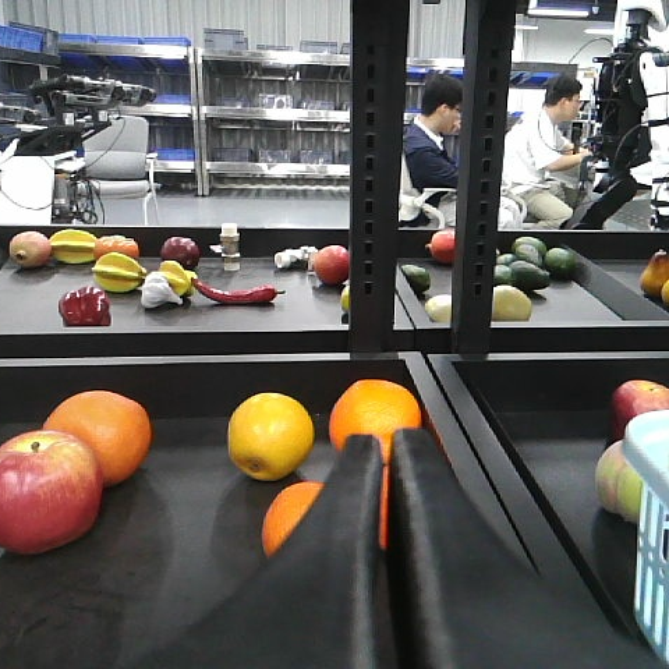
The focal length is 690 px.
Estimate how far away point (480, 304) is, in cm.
83.9
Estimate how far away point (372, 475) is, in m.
0.10
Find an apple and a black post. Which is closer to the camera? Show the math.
Apple: pixel (38, 484), depth ≈ 53.1 cm
Black post: pixel (379, 24), depth ≈ 73.5 cm
Comparison: 53.1 < 73.5
Closer to the camera: apple
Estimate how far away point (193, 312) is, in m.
1.18
